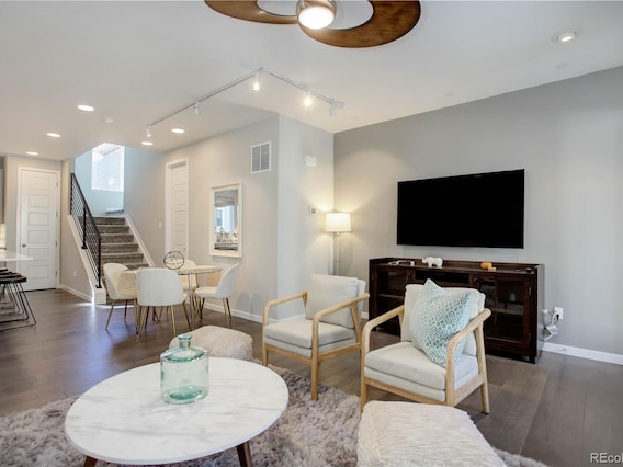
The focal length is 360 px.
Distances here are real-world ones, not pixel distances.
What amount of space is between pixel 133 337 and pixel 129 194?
183 inches

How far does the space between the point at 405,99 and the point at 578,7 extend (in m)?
1.84

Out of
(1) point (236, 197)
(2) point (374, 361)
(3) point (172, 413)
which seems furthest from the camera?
(1) point (236, 197)

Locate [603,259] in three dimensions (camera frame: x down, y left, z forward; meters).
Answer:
(0.24, -2.78, 3.39)

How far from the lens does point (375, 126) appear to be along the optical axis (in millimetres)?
5092

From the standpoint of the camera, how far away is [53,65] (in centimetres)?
326

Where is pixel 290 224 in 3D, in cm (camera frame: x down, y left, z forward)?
(-13, 29, 480)

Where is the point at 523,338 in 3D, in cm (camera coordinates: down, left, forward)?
(100, -202, 340)

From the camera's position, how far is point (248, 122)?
4.98 meters

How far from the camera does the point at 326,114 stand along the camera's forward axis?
4691 mm

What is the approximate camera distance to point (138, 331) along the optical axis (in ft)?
13.6

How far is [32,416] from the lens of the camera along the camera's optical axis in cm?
228

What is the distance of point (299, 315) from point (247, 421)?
11.4 feet

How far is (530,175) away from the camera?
382 cm

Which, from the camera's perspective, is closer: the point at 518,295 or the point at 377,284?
the point at 518,295

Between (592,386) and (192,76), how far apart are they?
446 cm

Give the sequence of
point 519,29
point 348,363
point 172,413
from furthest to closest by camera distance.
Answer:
point 348,363, point 519,29, point 172,413

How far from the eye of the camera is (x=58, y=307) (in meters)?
5.70

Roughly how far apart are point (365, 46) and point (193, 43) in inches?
55.3

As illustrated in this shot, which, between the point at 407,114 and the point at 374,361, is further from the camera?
the point at 407,114

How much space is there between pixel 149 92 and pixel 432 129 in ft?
11.2

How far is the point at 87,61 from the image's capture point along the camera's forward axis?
3203 millimetres

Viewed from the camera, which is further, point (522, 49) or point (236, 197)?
point (236, 197)
